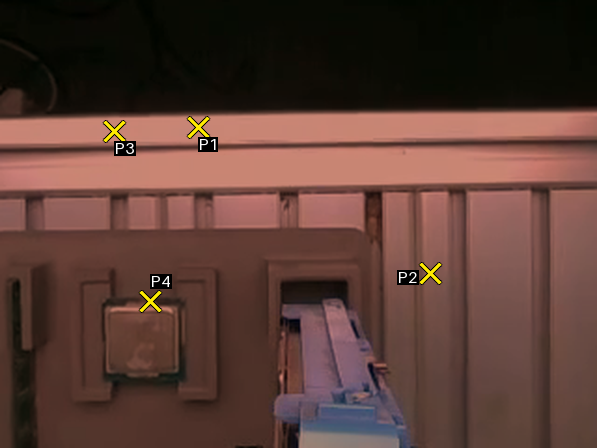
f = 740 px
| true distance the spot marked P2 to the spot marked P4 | 13.0 cm |
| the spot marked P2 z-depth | 35.1 cm |
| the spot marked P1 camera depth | 34.3 cm |
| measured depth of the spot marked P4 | 33.0 cm |
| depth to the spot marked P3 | 34.2 cm |
